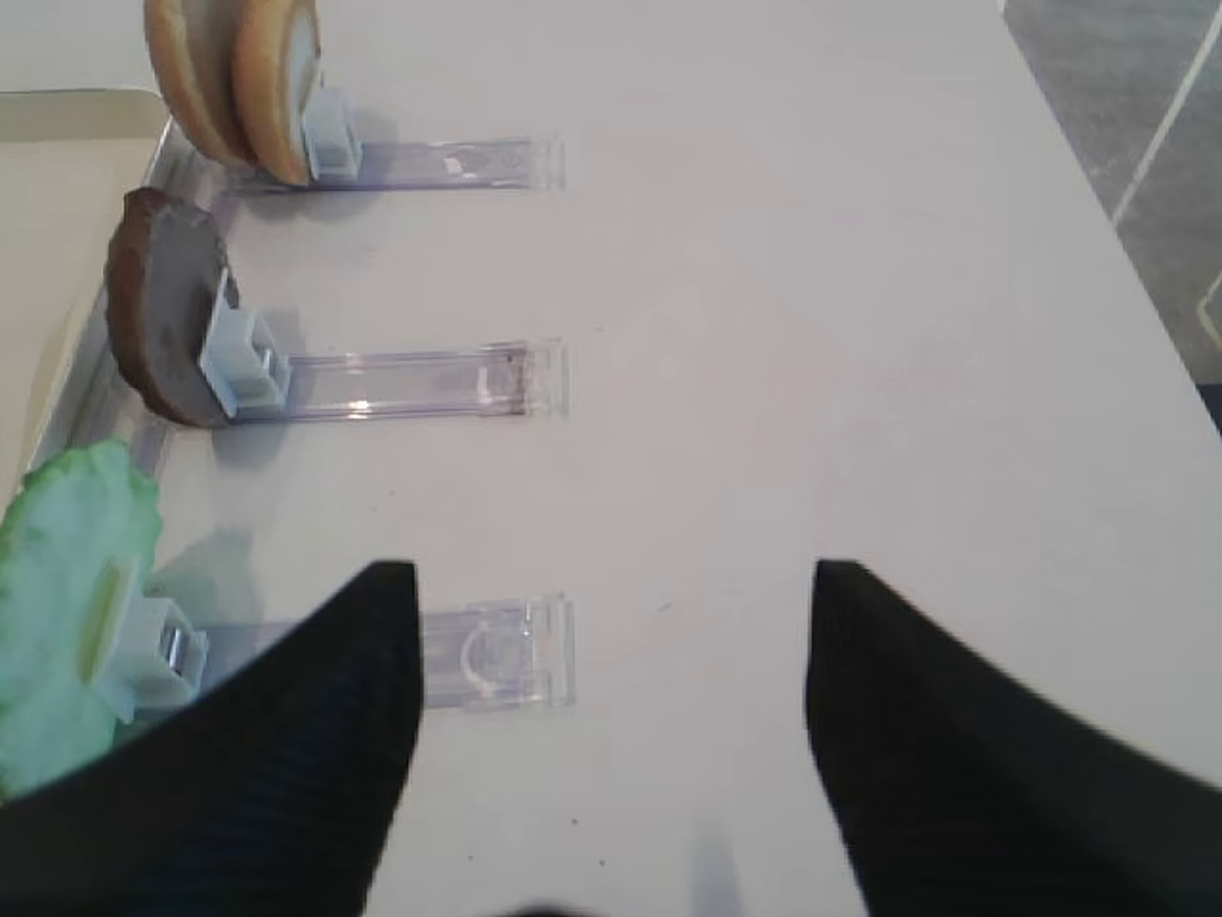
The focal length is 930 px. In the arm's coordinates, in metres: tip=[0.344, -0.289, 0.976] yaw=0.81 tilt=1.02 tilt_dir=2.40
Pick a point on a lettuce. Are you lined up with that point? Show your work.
Lettuce: at (67, 593)
Where the gripper would land if lowered vertically: (623, 908)
Offset right in the picture ~ -0.158 m
Offset up in the picture ~ 0.070 m
Picture right, in the arm's axes = (cos(yaw), sin(yaw)) = (cos(0.81), sin(0.81)) = (0.689, 0.724)
Picture up, in the arm's axes = (-sin(yaw), cos(yaw)) = (-0.724, 0.689)
Move = offset right * picture right + offset up * picture up = -0.158 * (0.689, 0.724) + 0.070 * (-0.724, 0.689) = (-0.160, -0.066) m
Goal = tip + move = (0.344, -0.289) + (-0.160, -0.066) = (0.184, -0.355) m
Distance to move = sqrt((-0.160)**2 + (-0.066)**2) = 0.173 m
Lined up (within 0.02 m)? 0.173 >= 0.02, so no
